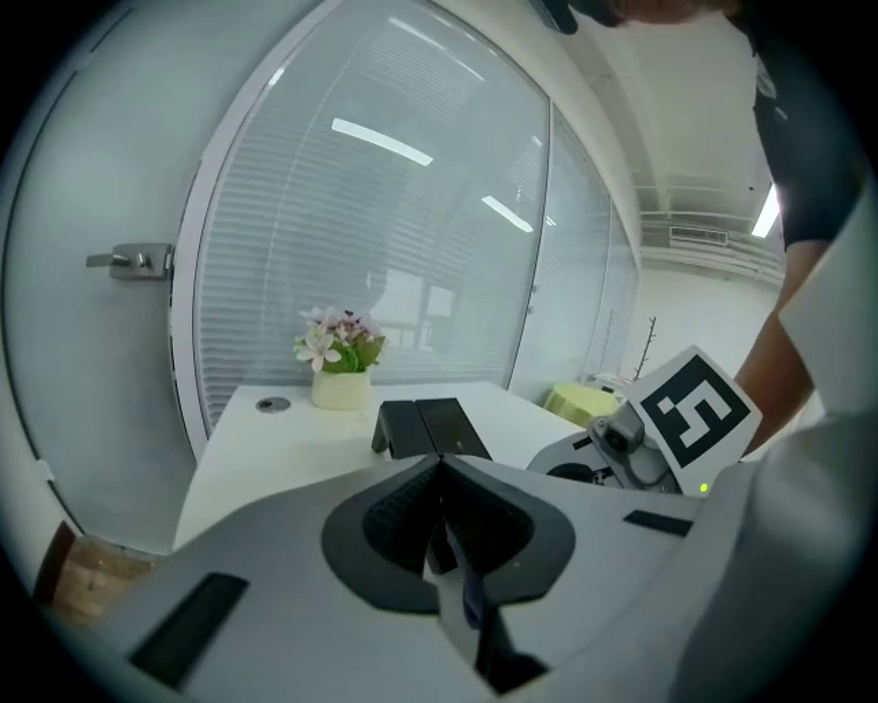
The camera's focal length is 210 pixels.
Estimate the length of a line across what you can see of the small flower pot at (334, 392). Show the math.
True span ≈ 11.7 cm
Edges: (311, 390), (369, 391)
Span in pixels = √((369 − 311)² + (391 − 390)²) = 58 px
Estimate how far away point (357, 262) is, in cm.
46.7
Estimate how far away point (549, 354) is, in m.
1.052
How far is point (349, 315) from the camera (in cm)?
40.6
